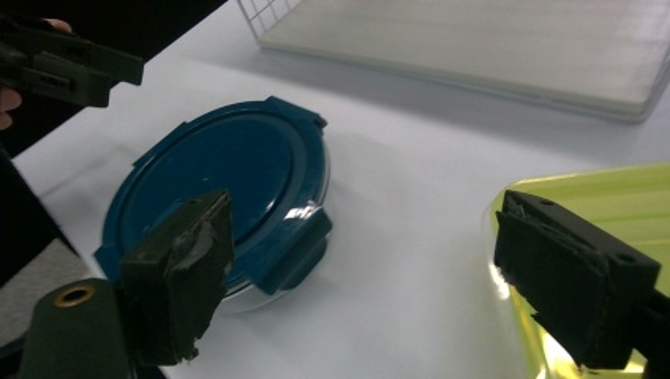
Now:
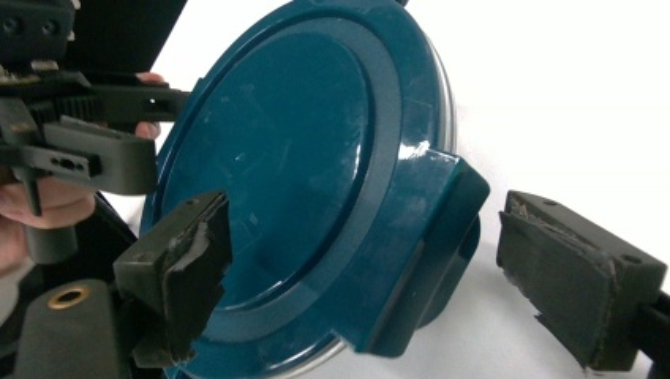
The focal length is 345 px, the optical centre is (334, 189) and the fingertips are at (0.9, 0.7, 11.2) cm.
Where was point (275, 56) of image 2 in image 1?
[238, 130]
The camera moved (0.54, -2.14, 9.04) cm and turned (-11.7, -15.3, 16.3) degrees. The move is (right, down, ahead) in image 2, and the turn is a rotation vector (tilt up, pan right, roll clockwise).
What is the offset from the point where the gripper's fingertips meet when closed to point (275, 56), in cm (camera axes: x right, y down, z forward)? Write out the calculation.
Match in image 1: (238, 130)
Lens distortion: small
Corrected for the turn = (238, 130) rotated by (11.7, 15.3, -16.3) degrees = (307, 76)
Shift in x = 307 - 275 = 32 px
Pixels from centre = 307 - 334 = -27 px
Depth = (focal length · move right - pixels from centre · move ahead) / shift = (345 · 0.54 - (-27) · 9.04) / 32 = (186.3 - (-244.08)) / 32 = 430.38 / 32 = 13.4 cm
Right of the camera = (x - centre x) · depth / focal length = (275 - 334) · 13.4 / 345 = -2.3 cm
Down from the camera = (y - centre y) · depth / focal length = (56 - 189) · 13.4 / 345 = -5.2 cm
From the fingertips = (right, down, depth) - fingertips = (-2.3, -5.2, 13.4) - (0.9, 0.7, 11.2) = (-3.2, -5.9, 2.2) cm
Would closing now pinch that exact spot? no
